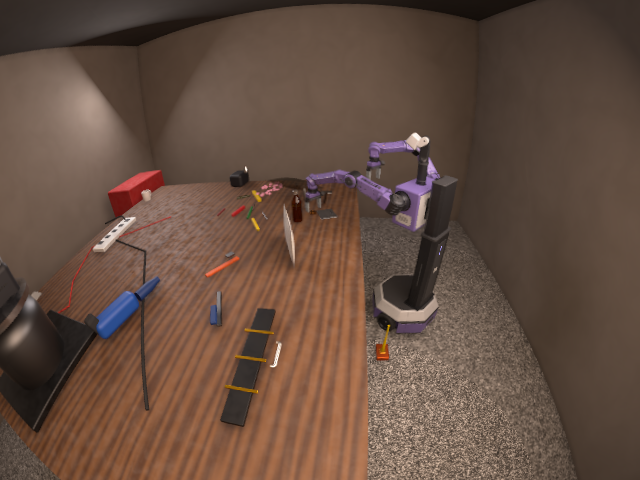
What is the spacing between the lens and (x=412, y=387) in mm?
1497

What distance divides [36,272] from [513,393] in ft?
13.472

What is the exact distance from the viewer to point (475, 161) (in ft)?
9.081

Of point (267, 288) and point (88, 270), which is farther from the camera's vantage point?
point (88, 270)

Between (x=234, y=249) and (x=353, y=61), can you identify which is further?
(x=353, y=61)

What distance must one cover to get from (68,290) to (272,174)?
8.717 ft

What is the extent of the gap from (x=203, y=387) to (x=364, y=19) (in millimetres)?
3395

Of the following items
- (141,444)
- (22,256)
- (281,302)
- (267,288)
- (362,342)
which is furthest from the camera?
(22,256)

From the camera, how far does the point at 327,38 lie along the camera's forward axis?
237.5cm

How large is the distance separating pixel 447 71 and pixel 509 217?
5.859ft

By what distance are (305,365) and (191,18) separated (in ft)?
11.246

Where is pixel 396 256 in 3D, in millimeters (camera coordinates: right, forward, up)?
(812, 2756, -175)

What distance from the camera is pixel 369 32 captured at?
2291 millimetres

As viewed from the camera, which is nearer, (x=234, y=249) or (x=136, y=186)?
(x=234, y=249)

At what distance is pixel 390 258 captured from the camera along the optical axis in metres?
2.729

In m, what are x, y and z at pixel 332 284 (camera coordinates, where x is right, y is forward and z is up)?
(0.060, 1.260, -0.212)

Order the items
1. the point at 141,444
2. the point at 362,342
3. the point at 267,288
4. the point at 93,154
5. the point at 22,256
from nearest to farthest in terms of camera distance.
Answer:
1. the point at 141,444
2. the point at 362,342
3. the point at 267,288
4. the point at 22,256
5. the point at 93,154

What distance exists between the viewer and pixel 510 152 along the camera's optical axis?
1998 millimetres

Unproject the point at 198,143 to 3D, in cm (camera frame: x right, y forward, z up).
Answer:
(-161.8, 315.0, 128.5)

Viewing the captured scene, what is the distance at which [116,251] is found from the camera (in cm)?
154.2

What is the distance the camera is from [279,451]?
61.0cm

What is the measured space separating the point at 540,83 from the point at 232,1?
2.886 meters

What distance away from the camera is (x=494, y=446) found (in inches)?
40.31
